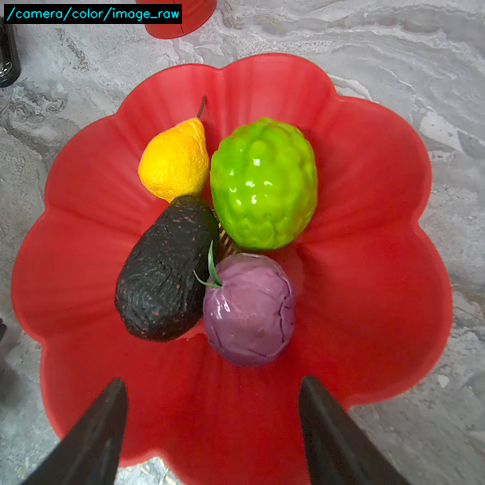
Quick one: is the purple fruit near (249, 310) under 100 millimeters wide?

Yes.

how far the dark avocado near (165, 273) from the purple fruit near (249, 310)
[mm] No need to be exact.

49

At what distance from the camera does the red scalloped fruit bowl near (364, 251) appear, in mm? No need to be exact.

155

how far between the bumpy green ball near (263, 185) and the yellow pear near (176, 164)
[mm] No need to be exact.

71

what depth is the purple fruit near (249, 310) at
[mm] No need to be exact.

133

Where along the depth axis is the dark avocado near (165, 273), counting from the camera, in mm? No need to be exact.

149

